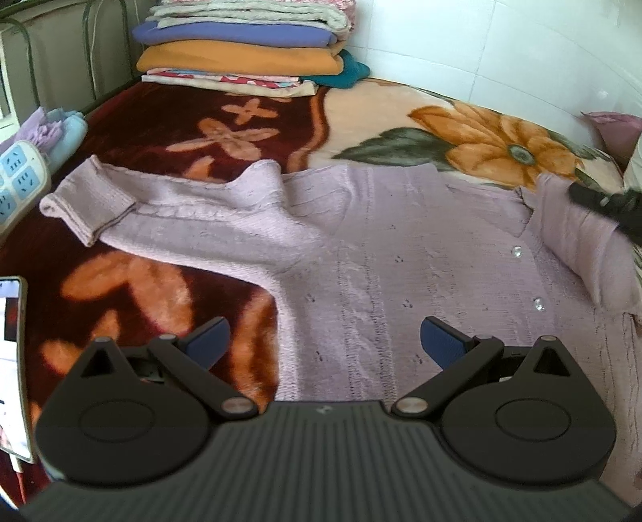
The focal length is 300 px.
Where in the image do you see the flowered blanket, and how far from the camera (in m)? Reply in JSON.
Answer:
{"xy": [161, 133], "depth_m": 0.386}

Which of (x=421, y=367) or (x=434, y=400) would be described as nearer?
(x=434, y=400)

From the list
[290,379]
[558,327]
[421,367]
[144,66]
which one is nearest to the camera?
[290,379]

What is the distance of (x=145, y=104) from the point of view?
16.74 inches

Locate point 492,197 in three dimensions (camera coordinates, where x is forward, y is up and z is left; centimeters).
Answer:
(36.5, 7.0, -23.2)

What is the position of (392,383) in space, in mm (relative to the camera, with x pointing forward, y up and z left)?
(186, -93, -46)

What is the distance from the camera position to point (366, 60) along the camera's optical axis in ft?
2.350

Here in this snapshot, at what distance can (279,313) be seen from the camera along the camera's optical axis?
21.1 cm

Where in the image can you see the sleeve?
[582,245]

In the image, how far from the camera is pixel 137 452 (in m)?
0.038

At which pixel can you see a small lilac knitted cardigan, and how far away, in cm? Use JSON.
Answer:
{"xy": [381, 257], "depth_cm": 26.6}

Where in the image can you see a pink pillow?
(618, 129)

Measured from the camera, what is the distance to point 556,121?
72.5cm

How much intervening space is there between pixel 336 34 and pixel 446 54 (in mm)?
374

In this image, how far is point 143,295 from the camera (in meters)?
0.215

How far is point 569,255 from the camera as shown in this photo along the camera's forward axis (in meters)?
0.247

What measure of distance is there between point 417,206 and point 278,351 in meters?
0.226

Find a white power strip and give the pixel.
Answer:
(20, 177)

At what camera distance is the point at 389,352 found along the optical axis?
0.202 meters

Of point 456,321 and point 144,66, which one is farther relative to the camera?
point 144,66

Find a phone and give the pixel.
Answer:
(12, 361)

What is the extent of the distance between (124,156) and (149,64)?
0.345 metres

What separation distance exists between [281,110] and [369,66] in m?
0.392
